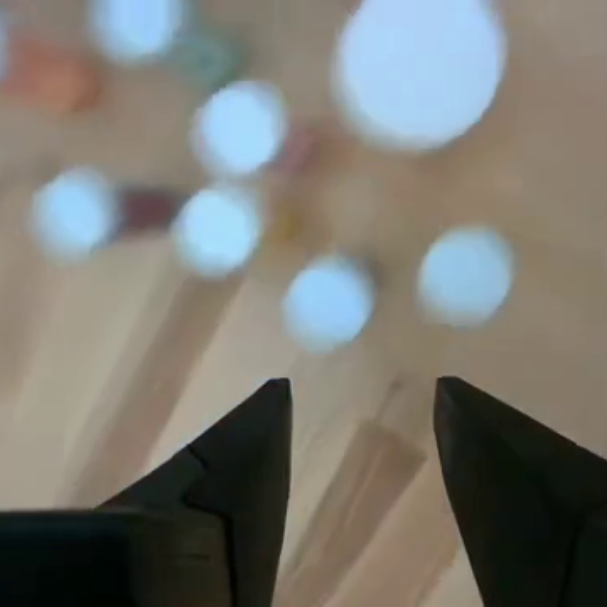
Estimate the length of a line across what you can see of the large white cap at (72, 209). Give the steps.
Physical span ≈ 2.6 cm
Opposite edges: (54, 180), (97, 247)
Apparent span = √((97 − 54)² + (247 − 180)²) = 80 px
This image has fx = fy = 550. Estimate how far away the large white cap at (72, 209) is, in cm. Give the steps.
Distance = focal length × physical span ÷ apparent span = 550 × 2.6 ÷ 80 = 17.9 cm
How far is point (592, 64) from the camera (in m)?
0.198
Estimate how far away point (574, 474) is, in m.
0.066
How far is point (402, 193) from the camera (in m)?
0.219
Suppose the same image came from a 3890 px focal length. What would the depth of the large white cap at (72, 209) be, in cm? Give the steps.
Distance = focal length × physical span ÷ apparent span = 3890 × 2.6 ÷ 80 = 126.4 cm
